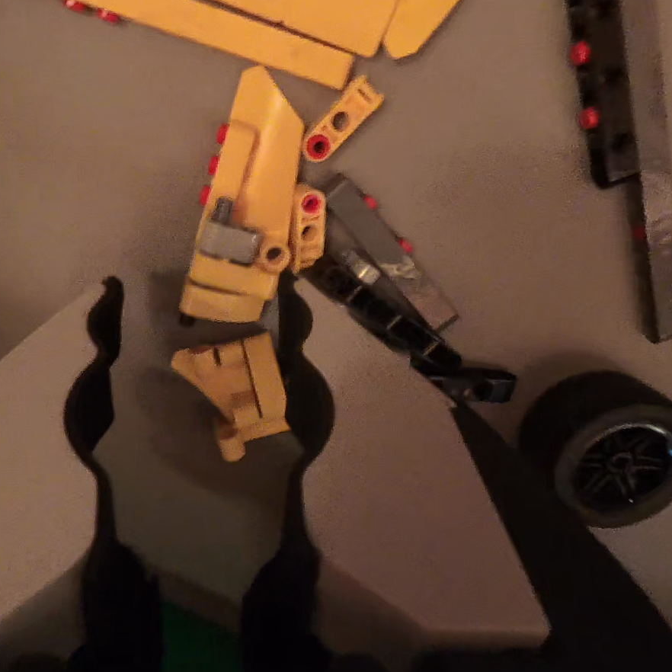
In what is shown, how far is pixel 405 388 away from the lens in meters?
0.102

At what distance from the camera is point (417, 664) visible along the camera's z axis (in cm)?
6.7

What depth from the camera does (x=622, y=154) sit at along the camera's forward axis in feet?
0.578

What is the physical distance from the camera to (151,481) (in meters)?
0.193

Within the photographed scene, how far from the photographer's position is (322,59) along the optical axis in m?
0.150

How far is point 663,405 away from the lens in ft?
0.626
